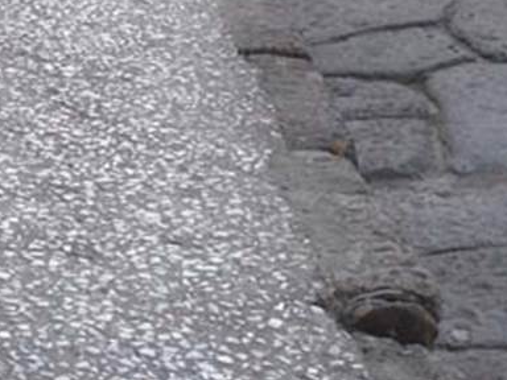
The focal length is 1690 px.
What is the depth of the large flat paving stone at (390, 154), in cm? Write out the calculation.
Edge pixels: (350, 150), (441, 150)
True size ≈ 23.1 cm
Apparent size = 441 - 350 = 91 px
Depth = focal length · true size / apparent size = 1690 · 23.1 / 91 = 429.0 cm
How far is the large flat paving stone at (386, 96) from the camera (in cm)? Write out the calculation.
Edge pixels: (333, 100), (429, 100)
True size ≈ 26.1 cm
Apparent size = 429 - 333 = 96 px
Depth = focal length · true size / apparent size = 1690 · 26.1 / 96 = 459.5 cm
